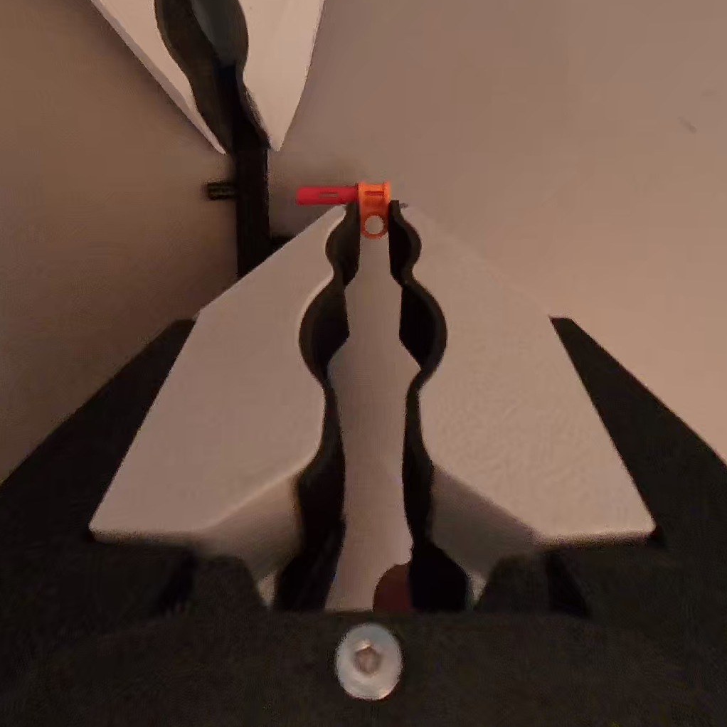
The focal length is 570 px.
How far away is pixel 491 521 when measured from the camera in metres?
0.070

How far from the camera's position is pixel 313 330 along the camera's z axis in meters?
0.097

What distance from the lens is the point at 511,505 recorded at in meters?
0.070

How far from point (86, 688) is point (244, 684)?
0.043 ft

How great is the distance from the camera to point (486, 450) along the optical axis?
0.076 metres

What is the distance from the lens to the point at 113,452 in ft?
0.248

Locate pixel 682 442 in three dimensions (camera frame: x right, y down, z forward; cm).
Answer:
(4.2, 0.9, 7.6)

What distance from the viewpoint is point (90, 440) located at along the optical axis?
0.077 m

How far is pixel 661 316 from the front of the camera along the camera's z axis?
0.177 meters

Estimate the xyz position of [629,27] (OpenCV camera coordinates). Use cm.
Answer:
(8.3, -10.5, 16.1)

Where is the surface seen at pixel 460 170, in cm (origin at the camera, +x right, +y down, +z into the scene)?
(2.9, -5.9, 16.3)

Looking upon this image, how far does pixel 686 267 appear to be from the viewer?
0.576 feet

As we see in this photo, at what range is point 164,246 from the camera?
0.157 m
